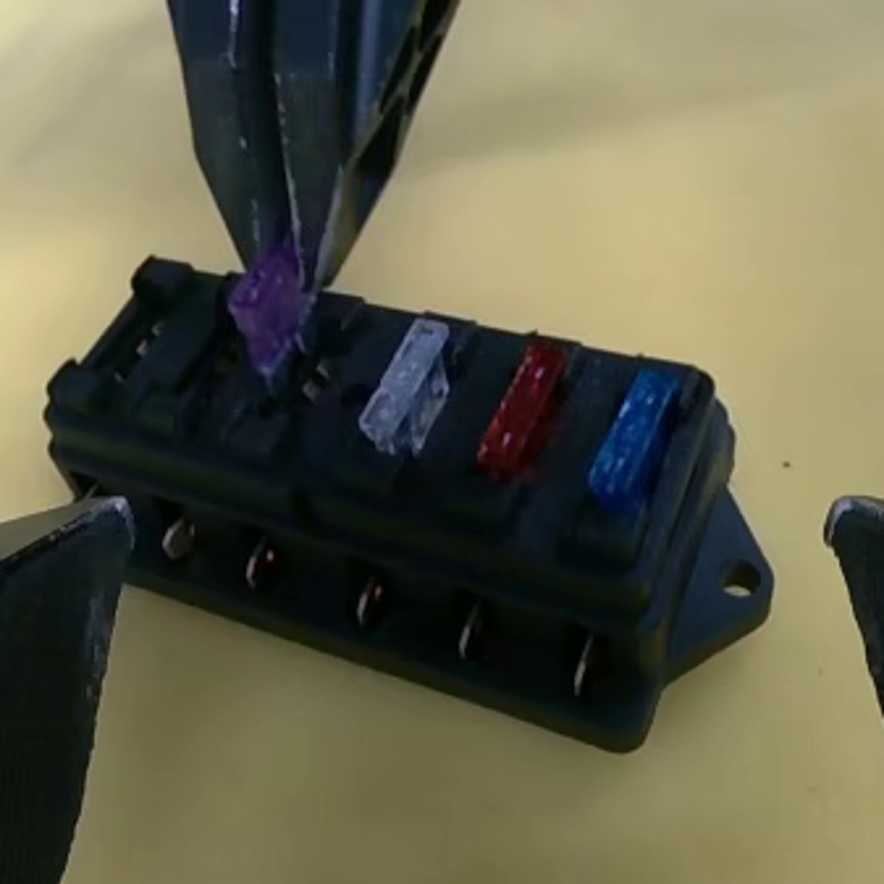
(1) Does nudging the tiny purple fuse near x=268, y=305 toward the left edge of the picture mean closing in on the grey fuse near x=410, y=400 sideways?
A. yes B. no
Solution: B
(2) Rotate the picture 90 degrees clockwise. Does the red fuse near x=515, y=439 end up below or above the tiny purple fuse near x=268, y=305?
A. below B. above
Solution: A
